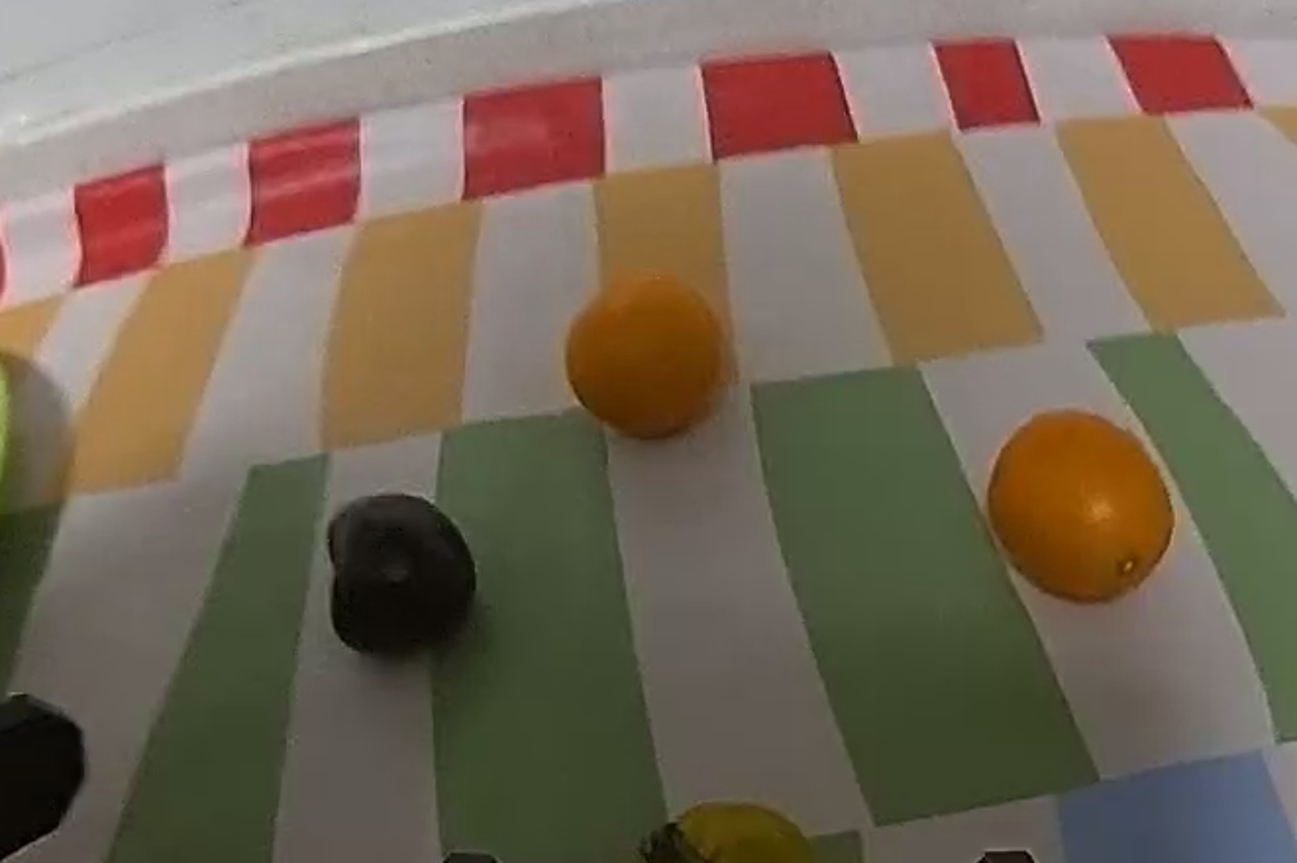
On the image's horizontal axis, does the large orange near (1084, 514) fall left or right of the dark fruit near (397, 559)?
a) left
b) right
b
So the gripper opens to 2 inches. Is the dark fruit near (397, 559) narrow enough for it?
a) No
b) Yes
b
Is the large orange near (1084, 514) narrow enough for fingers limited to a 0.93 inches opening?
a) No
b) Yes
a
